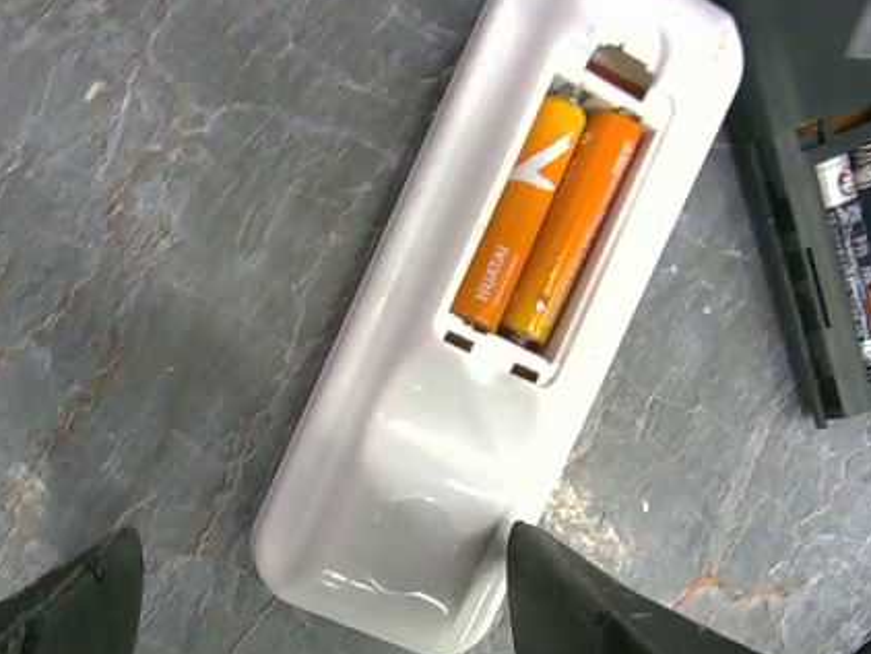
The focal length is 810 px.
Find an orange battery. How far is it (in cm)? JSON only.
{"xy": [479, 302], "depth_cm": 14.1}
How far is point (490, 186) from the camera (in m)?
0.138
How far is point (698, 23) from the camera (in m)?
0.141
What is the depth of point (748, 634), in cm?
18.1
